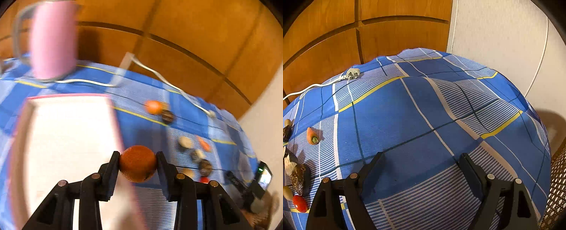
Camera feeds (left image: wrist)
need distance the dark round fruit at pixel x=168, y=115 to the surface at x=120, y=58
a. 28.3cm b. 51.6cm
a
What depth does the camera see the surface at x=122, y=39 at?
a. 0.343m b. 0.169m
a
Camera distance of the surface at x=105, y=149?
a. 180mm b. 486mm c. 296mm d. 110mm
a
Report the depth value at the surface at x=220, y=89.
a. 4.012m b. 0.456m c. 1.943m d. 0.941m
b
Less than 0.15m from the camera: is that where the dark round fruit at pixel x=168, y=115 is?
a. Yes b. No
b
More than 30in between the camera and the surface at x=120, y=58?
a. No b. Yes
a
